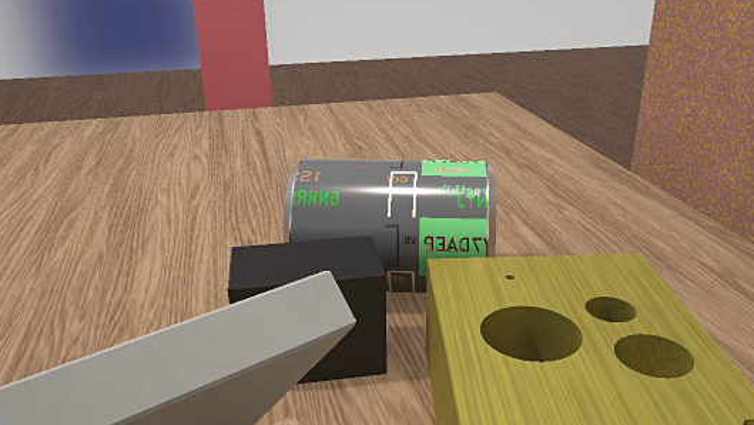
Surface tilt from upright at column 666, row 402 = 90 deg
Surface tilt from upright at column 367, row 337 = 0 deg
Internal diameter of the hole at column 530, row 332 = 3.8 centimeters
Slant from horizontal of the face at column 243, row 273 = 0 deg
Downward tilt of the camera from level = 23 deg
